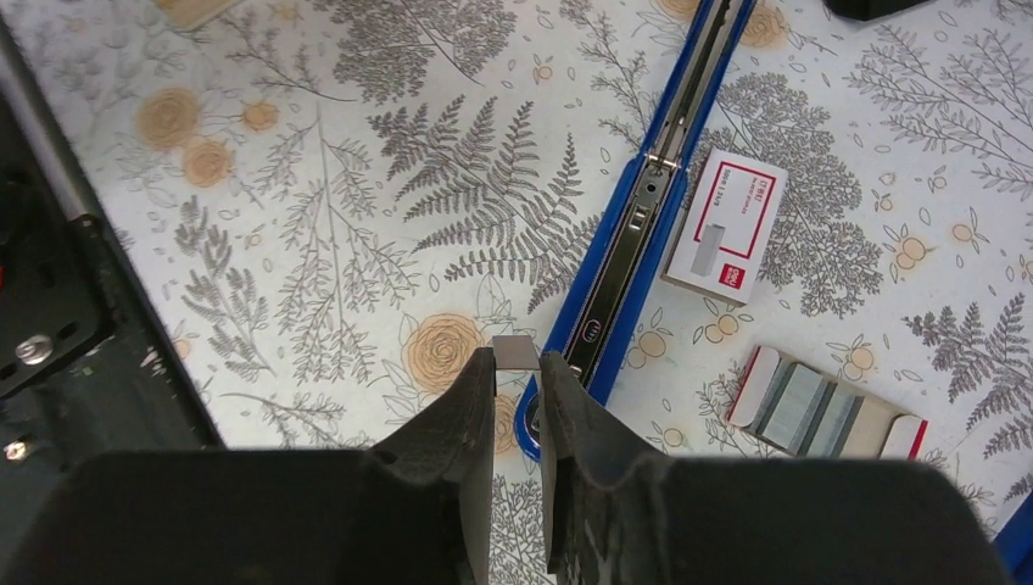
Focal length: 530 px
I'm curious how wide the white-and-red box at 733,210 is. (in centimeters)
I'd put it at 4 cm.
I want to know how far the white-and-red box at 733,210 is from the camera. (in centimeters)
It's roughly 25 cm from the lens.
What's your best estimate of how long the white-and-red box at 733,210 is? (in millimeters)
It comes to about 69 mm.
